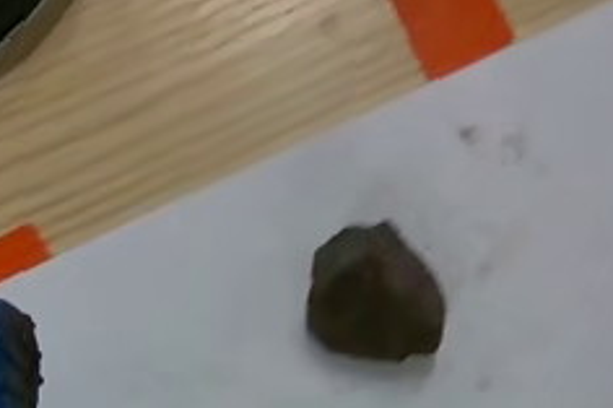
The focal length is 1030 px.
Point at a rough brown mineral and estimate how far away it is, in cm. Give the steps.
Position in the image: (375, 305)
Endpoints: (376, 224), (376, 359)
Size in pixels = 359 - 224 = 135 px
Physical size ~ 2.6 cm
Distance from the camera = focal length * physical size / size in pixels = 1030 * 2.6 / 135 = 19.8 cm
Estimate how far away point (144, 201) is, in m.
0.198
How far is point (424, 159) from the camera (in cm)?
20.3
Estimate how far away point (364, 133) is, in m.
0.202
